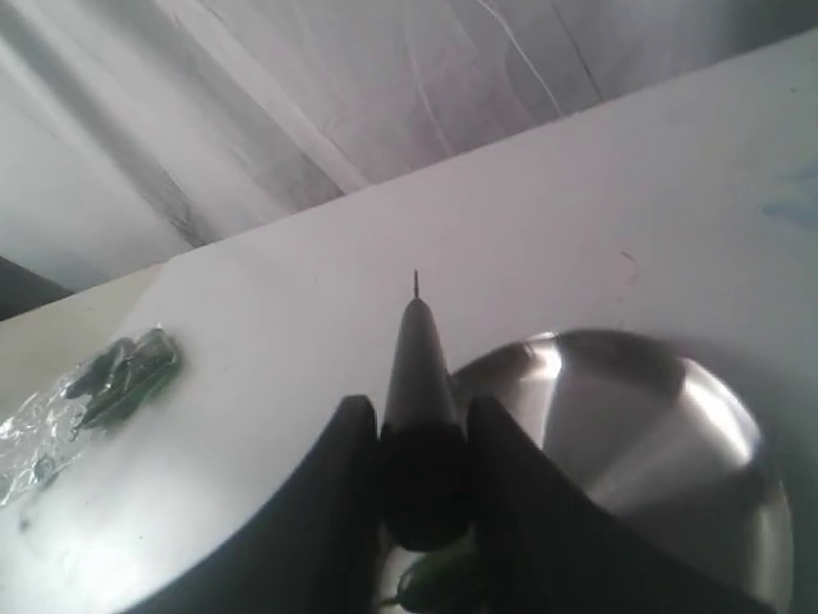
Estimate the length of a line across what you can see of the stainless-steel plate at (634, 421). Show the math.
Actual size ≈ 18.6 cm
Opposite edges: (520, 342), (791, 536)
Size in pixels = sqrt((791 - 520)^2 + (536 - 342)^2) = 333 px
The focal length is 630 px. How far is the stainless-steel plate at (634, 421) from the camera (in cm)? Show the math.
Distance from the camera = focal length * actual size / size in pixels = 630 * 18.6 / 333 = 35.2 cm
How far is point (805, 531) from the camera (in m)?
0.275
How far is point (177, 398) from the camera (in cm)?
71.5
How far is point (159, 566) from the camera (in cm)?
52.8
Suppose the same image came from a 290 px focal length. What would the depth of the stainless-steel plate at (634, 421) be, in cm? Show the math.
Distance from the camera = focal length * actual size / size in pixels = 290 * 18.6 / 333 = 16.2 cm
